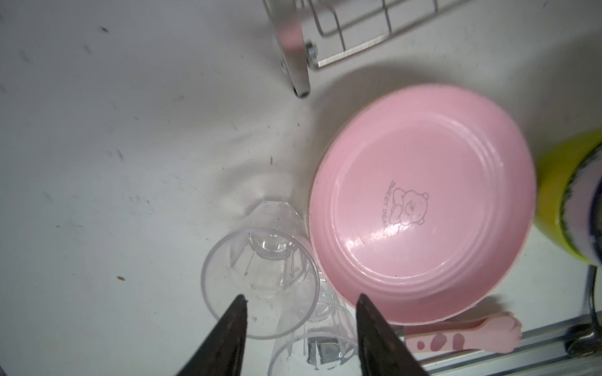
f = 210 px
Side offset from my fingertips to the pink plate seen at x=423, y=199? A rough figure will do. Tell me briefly.
Looks like 121 millimeters right.
From where the fingers are now, what move reaches the dish rack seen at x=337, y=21? Give all three directions. A rough figure will do. Answer in a sentence.
The move is 37 millimeters right, 125 millimeters up and 174 millimeters forward.
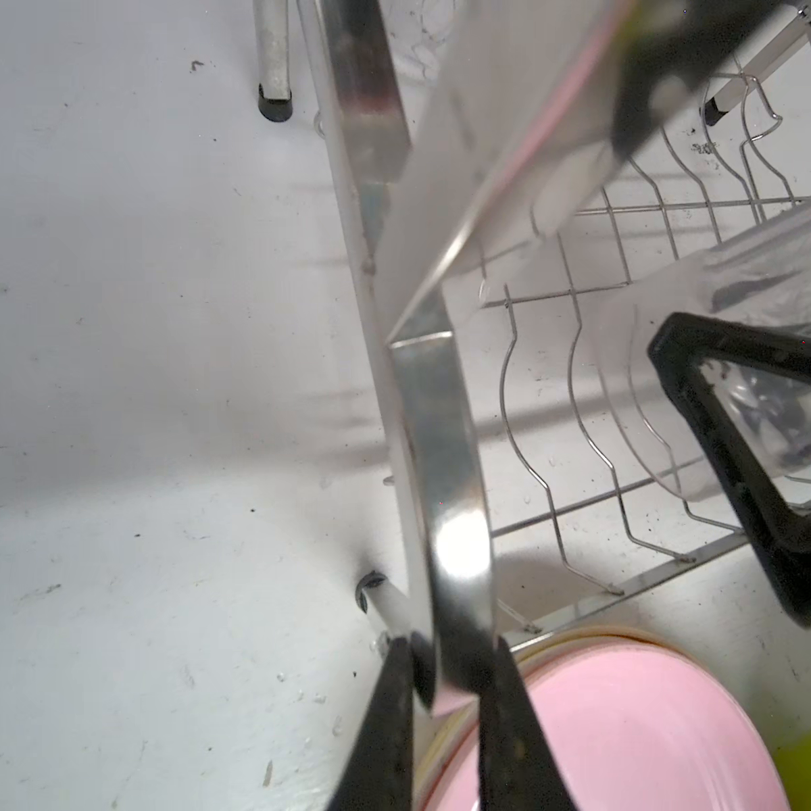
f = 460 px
Side offset from my fingertips to the pink plate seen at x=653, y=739? A rough figure will do. Tell me briefly.
Looks like 97 millimeters right.
